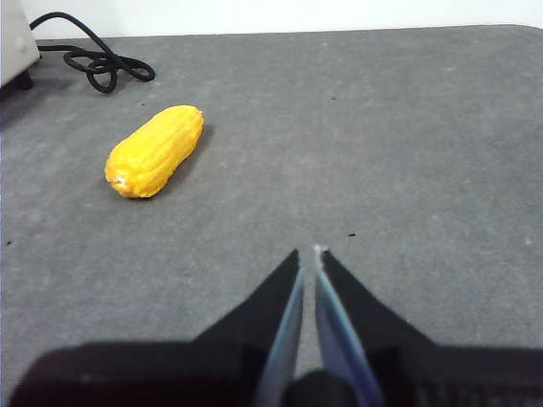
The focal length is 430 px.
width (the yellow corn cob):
4.5 centimeters
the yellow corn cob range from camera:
33.3 centimeters
